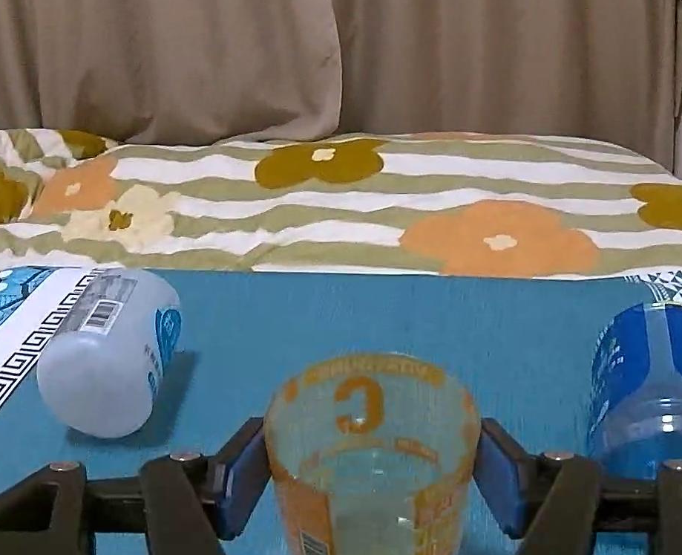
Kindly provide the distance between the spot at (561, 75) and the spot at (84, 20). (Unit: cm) The Euclidean distance from the spot at (561, 75) to the spot at (84, 20) measures 130.8cm.
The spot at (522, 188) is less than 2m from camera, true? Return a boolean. true
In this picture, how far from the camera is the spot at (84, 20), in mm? Relative to the camera, the spot at (84, 20) sits at a depth of 1309mm.
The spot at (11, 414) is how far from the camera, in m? In camera coordinates, the spot at (11, 414) has a depth of 0.269m.
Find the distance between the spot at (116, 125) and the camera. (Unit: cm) The distance between the lens and the spot at (116, 125) is 152.3cm.
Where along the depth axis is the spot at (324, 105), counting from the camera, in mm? The distance between the lens and the spot at (324, 105) is 1261mm.
